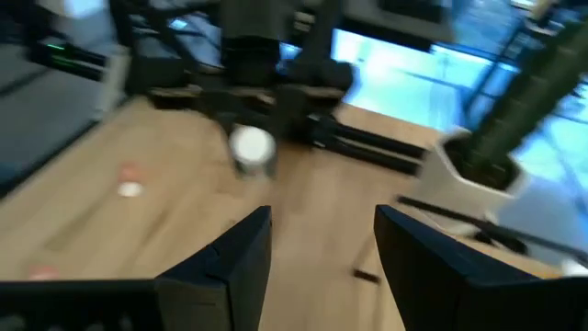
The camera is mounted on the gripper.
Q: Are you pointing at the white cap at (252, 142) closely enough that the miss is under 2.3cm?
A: no
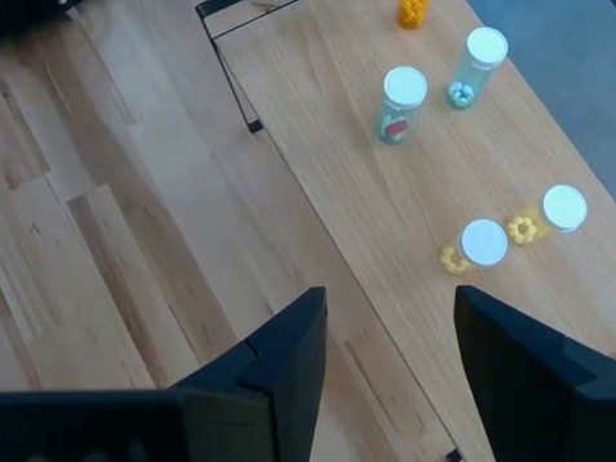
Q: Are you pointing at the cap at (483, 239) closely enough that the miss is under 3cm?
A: no
